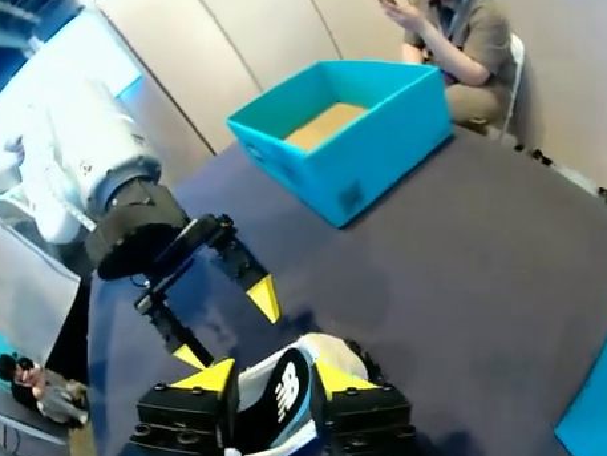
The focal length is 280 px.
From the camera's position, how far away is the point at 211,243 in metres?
0.229

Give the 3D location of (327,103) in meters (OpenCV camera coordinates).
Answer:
(0.070, -0.339, 0.705)

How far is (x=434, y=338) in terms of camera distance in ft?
0.881

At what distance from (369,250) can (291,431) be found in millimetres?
256

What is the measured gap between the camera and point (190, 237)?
0.752ft

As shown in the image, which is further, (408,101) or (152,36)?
(152,36)

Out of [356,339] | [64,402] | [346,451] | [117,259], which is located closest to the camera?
[346,451]

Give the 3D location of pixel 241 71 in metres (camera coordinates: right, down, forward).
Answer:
(-0.435, -1.199, 1.845)

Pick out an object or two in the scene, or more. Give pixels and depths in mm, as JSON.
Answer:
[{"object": "shoe", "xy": [276, 418], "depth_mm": 213}]

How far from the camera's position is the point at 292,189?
1.711 feet

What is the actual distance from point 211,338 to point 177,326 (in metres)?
0.163

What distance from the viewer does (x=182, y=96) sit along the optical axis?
1.618 m

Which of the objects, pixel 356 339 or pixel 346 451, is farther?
pixel 356 339

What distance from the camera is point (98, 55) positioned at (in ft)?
3.493

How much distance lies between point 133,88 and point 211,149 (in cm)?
73.0

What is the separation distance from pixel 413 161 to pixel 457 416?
0.381 m

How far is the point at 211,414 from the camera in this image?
6.3cm

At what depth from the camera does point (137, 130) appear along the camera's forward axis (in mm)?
257
